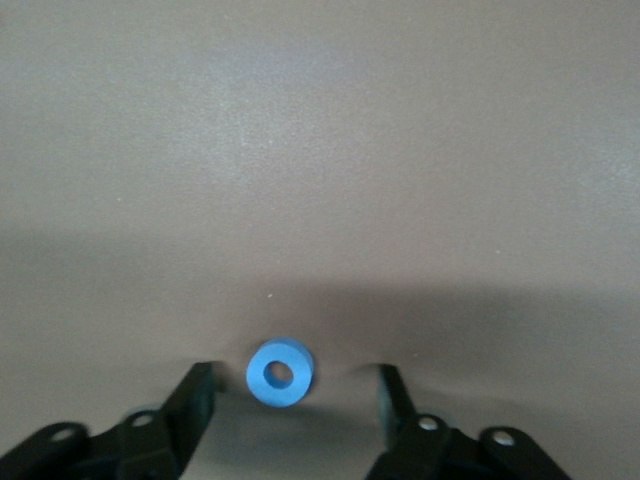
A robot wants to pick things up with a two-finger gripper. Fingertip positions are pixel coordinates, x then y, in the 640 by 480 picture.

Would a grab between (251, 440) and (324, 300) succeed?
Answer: Yes

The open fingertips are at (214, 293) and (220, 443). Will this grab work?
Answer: No

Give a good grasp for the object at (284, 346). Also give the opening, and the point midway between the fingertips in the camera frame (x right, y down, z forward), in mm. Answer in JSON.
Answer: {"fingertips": [[230, 342], [335, 395]], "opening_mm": 47, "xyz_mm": [-16, 51, 154]}

